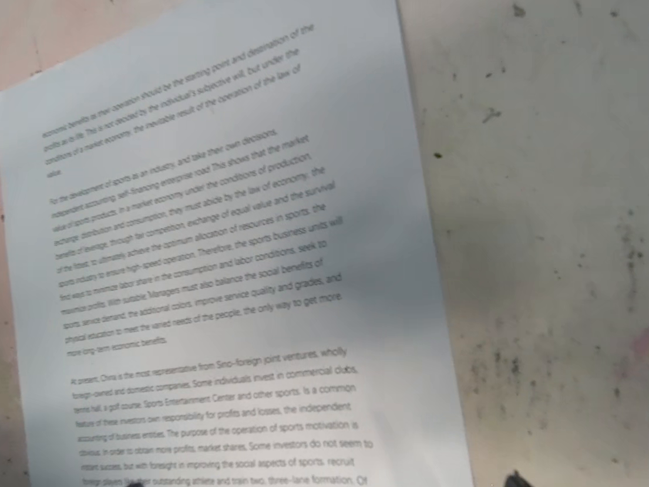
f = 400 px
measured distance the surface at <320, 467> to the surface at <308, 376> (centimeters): 3
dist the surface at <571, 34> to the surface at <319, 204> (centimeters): 10
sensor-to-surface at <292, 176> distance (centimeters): 16
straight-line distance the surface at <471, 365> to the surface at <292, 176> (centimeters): 9
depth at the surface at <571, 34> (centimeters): 13
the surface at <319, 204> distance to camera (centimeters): 15
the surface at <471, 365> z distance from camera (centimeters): 13
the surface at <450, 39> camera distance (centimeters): 14
